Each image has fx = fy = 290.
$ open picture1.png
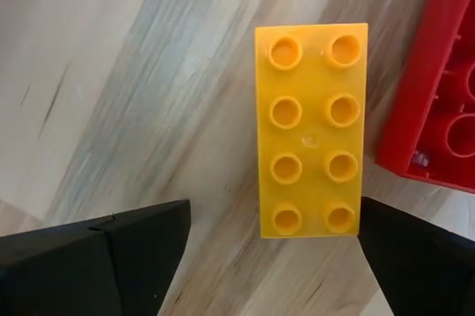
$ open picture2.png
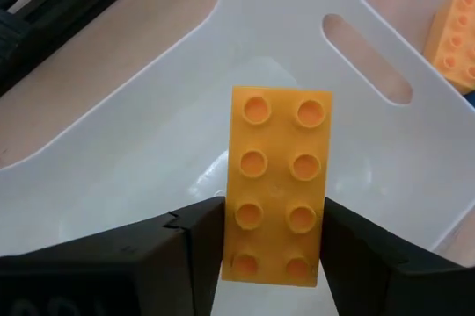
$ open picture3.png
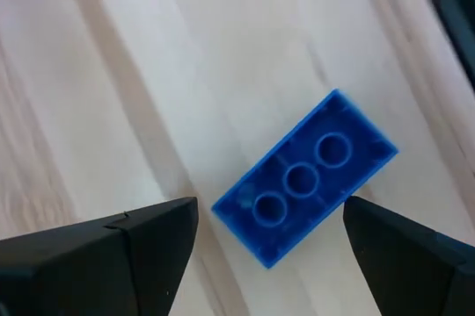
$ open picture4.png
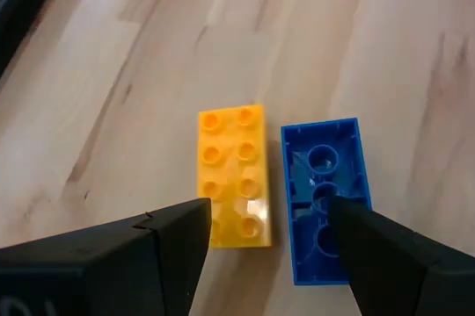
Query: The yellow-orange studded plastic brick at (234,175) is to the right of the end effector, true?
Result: nope
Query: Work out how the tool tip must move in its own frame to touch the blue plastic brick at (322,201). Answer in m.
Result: right: 0.021 m, then up: 0.001 m, then forward: 0.005 m
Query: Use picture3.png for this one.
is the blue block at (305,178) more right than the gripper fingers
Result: yep
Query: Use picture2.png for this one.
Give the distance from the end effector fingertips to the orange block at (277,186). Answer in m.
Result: 0.019 m
